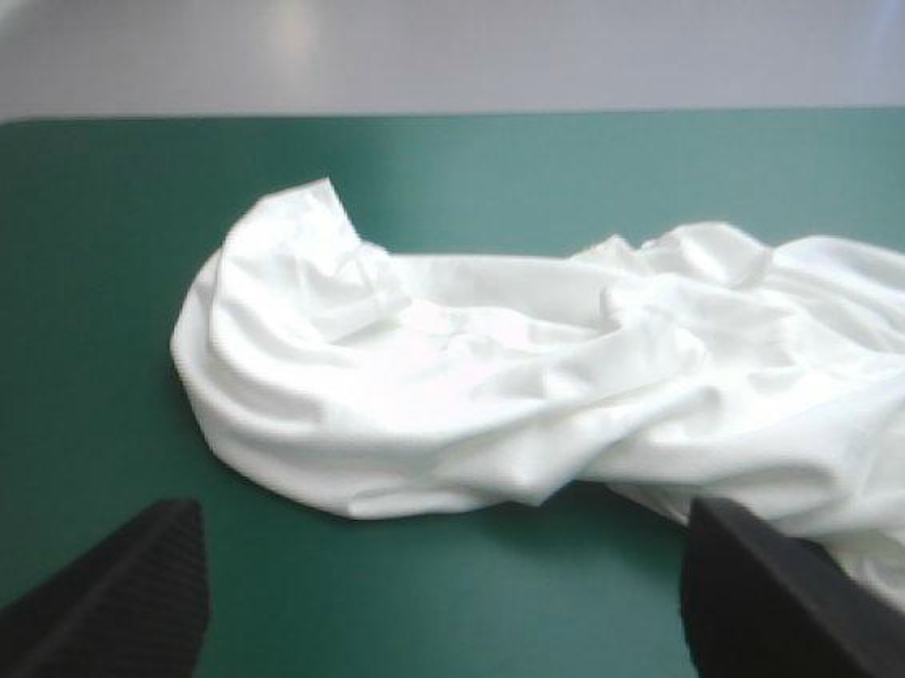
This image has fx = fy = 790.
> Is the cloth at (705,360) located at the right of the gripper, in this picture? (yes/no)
yes
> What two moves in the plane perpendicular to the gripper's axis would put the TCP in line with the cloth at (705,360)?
Move 11.3 cm to the right and 5.4 cm down.
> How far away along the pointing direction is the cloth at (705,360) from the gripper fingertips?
About 21.2 cm along the axis.
